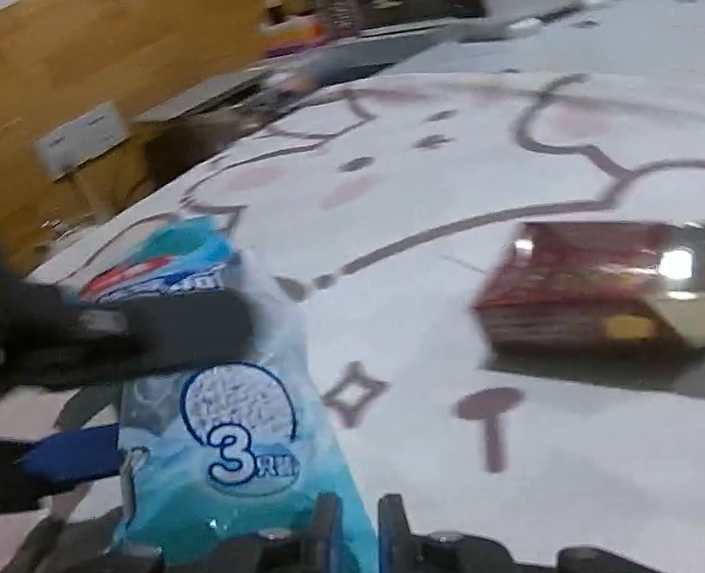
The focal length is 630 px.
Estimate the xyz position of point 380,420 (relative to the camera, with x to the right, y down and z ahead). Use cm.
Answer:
(1.0, 4.6, 21.6)

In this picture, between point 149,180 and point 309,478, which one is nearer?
point 309,478

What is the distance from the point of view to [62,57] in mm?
1049

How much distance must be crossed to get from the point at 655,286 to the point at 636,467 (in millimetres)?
59

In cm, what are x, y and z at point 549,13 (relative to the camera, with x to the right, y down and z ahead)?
(24.1, -34.6, 70.9)

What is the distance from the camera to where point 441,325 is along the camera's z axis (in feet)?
0.82

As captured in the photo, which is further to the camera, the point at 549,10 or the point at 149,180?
the point at 149,180

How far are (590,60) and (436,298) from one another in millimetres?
383

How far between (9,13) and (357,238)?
1021 millimetres

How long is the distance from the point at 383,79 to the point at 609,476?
1.719 ft

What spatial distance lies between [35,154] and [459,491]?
1.13 metres

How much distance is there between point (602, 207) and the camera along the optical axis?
0.29 metres

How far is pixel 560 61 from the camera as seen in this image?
553mm

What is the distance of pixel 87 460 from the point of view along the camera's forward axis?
194 mm

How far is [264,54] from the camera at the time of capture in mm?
1265

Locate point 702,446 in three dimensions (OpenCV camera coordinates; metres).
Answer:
(0.100, 0.043, 0.156)

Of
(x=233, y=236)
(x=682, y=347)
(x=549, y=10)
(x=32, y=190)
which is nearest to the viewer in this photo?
(x=682, y=347)

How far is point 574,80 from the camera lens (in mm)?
413

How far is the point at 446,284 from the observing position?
0.28m

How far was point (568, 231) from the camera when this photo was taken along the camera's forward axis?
223mm

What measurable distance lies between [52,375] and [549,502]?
0.13 meters

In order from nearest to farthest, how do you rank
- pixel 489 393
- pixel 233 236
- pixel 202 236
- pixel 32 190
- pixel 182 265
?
pixel 489 393 → pixel 182 265 → pixel 202 236 → pixel 233 236 → pixel 32 190

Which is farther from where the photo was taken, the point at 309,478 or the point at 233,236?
the point at 233,236
